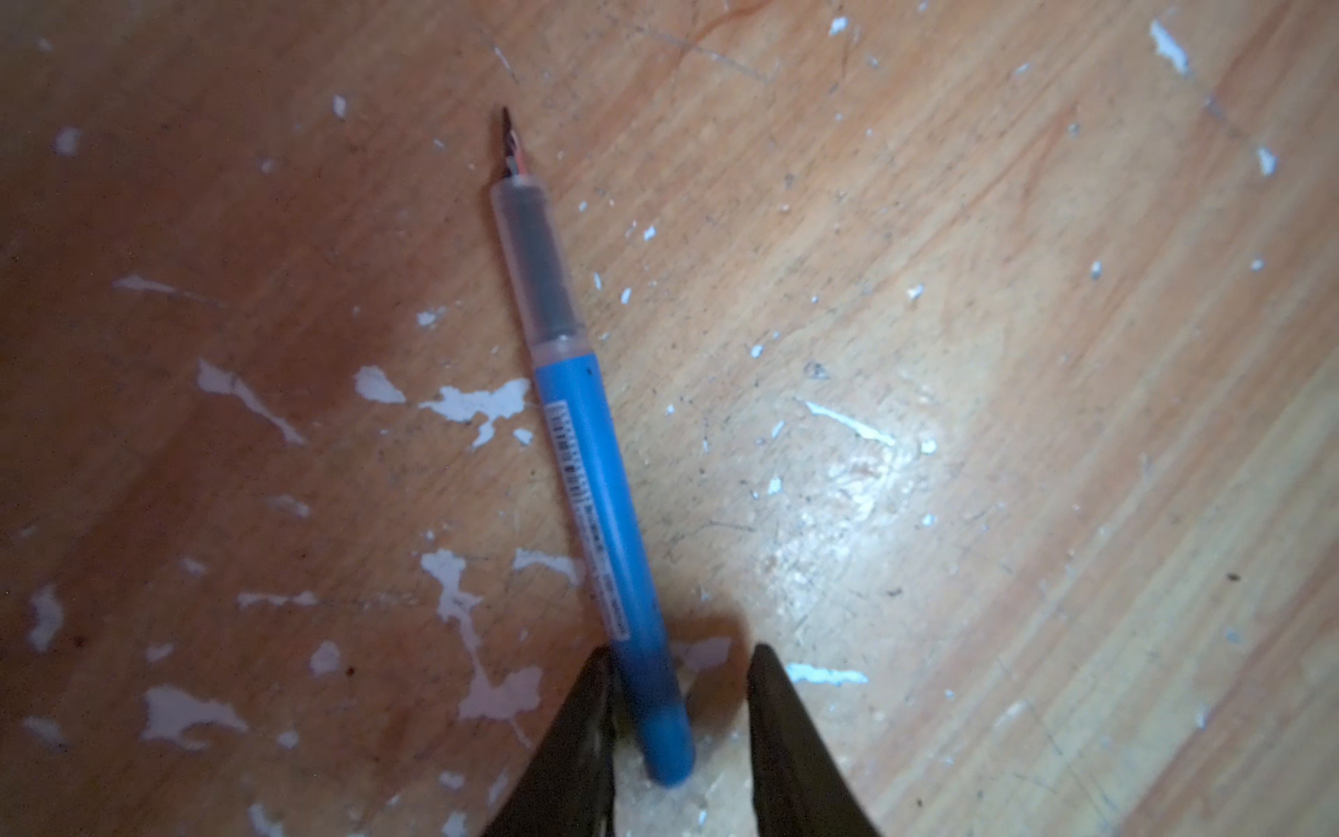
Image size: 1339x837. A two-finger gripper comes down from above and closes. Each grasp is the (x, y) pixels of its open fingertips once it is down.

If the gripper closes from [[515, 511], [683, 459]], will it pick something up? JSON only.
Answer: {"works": true}

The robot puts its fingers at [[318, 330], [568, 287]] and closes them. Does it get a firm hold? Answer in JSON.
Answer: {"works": false, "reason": "slips"}

